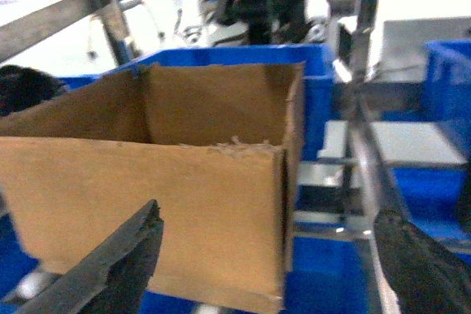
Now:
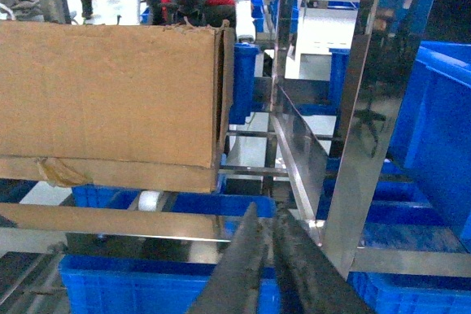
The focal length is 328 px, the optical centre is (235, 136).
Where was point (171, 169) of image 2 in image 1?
[230, 290]
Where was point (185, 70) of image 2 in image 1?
[239, 197]
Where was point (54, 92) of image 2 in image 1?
[97, 210]
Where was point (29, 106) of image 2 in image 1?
[75, 221]
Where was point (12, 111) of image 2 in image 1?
[60, 225]
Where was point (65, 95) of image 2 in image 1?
[108, 213]
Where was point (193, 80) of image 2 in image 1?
[250, 207]
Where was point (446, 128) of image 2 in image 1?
out of view
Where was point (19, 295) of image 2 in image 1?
hidden
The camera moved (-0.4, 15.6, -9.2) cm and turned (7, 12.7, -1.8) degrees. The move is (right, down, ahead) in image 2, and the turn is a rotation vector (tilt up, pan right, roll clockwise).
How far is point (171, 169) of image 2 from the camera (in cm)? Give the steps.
In image 1: (230, 290)
Lens distortion: small
Corrected for the turn = (230, 290) rotated by (-7, -12.7, 1.8) degrees = (147, 347)
Shift in y = 347 − 169 = 178 px
Pixels from centre = 347 − 136 = 211 px
Depth = (focal length × move down − pixels from centre × move ahead) / shift = (328 × 15.6 − 211 × (-9.2)) / 178 = (5116.8 − (-1941.2)) / 178 = 7058 / 178 = 39.7 cm
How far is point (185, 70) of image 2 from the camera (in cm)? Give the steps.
In image 1: (239, 197)
Lens distortion: small
Corrected for the turn = (239, 197) rotated by (-7, -12.7, 1.8) degrees = (161, 241)
Shift in y = 241 − 70 = 171 px
Pixels from centre = 241 − 136 = 105 px
Depth = (focal length × move down − pixels from centre × move ahead) / shift = (328 × 15.6 − 105 × (-9.2)) / 171 = (5116.8 − (-966)) / 171 = 6082.8 / 171 = 35.6 cm
